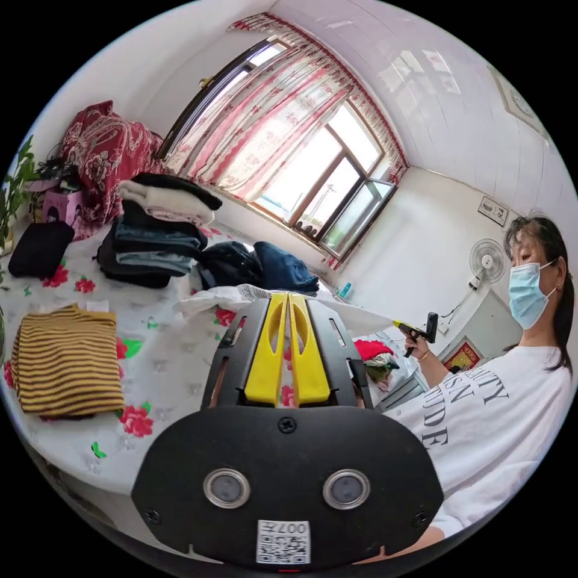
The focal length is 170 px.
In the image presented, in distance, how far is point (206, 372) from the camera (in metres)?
0.476

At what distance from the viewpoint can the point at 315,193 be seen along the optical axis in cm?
240.8

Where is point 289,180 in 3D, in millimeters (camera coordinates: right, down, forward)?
(-5, -1642, 2160)

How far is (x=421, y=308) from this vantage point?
193.0cm

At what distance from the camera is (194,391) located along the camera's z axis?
0.402m

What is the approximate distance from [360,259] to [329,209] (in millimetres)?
1026

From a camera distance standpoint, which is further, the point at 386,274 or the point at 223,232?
the point at 386,274

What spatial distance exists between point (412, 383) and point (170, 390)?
2445mm

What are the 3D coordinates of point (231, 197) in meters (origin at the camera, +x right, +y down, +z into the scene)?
(-0.658, -1.079, 1.658)

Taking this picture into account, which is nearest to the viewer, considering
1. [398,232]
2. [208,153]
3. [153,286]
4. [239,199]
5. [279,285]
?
[153,286]

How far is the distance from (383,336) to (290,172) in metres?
2.685

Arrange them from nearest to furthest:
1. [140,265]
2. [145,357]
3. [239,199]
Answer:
[145,357]
[140,265]
[239,199]

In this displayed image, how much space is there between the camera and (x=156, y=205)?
43.7cm

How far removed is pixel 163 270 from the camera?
571 millimetres

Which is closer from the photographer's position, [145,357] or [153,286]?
[145,357]

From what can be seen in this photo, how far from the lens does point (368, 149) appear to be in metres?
2.165

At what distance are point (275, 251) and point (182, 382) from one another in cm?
79.2

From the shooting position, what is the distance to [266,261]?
2.967 feet

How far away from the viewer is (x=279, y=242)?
2355 mm

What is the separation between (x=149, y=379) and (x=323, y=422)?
1.737 ft

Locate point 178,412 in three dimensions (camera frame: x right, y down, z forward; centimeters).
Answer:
(-29.4, 31.3, 31.9)

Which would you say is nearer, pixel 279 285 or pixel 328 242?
pixel 279 285

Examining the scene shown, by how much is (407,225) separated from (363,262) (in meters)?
0.984
